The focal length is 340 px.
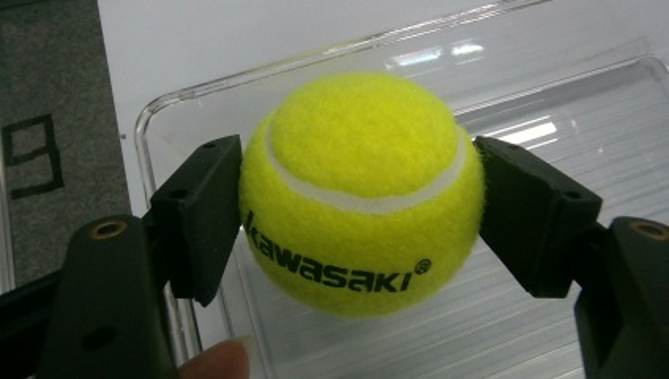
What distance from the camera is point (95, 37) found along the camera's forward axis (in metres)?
0.982

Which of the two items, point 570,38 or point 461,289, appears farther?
point 570,38

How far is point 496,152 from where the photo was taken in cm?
9.6

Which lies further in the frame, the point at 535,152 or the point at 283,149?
the point at 535,152

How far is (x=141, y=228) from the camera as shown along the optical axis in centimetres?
7.4

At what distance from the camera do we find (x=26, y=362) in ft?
0.213

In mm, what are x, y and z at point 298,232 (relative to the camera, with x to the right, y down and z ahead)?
(-8, 11, 83)

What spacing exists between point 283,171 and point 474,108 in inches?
5.26

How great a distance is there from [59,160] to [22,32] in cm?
42.5

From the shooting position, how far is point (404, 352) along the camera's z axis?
5.93 inches

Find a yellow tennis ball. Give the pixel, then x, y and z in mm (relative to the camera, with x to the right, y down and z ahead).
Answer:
(358,193), at (6, 1, 80)

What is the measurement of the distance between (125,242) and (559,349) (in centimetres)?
17.8

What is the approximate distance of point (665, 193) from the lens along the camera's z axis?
0.173m

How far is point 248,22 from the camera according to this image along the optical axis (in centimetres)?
19.2

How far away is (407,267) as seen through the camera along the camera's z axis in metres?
0.083

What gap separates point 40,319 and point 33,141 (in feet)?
3.686

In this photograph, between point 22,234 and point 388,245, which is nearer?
point 388,245

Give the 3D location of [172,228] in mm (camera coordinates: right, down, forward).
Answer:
(-35, 9, 75)
